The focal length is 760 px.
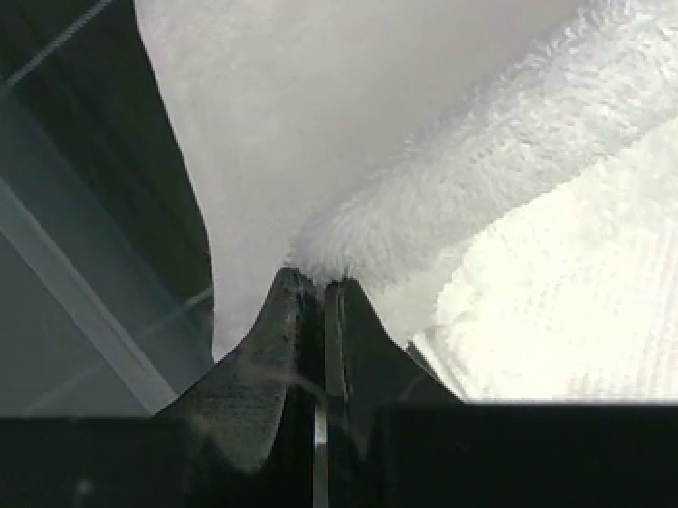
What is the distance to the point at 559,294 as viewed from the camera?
25.2 centimetres

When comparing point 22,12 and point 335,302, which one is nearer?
point 335,302

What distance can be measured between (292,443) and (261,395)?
0.013m

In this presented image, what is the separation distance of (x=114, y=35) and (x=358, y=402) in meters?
0.221

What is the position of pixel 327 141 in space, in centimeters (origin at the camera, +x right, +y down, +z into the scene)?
(-0.4, -3.8, 25.3)

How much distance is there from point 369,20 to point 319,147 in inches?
1.78

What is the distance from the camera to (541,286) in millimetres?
250

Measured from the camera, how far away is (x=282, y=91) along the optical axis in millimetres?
253

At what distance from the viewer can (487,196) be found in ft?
0.435

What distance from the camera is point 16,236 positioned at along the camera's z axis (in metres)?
0.201

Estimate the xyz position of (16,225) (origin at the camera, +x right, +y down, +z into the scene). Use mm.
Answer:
(-85, -8, 200)

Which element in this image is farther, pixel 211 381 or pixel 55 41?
pixel 55 41

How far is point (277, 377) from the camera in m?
0.093

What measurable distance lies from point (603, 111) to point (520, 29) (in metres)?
0.111

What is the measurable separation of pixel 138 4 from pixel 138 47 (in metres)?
0.016

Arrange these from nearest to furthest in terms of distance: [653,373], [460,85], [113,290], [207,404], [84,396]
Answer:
[207,404] → [460,85] → [653,373] → [113,290] → [84,396]

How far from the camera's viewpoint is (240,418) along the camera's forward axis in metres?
0.081

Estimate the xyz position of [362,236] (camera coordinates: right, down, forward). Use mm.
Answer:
(4, -3, 136)

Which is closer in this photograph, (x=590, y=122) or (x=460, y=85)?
(x=590, y=122)

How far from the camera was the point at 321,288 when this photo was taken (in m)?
0.135

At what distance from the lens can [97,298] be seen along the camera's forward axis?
206 mm

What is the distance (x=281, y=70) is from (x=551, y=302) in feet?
0.389

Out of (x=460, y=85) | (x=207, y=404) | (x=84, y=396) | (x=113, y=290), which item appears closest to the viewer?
(x=207, y=404)
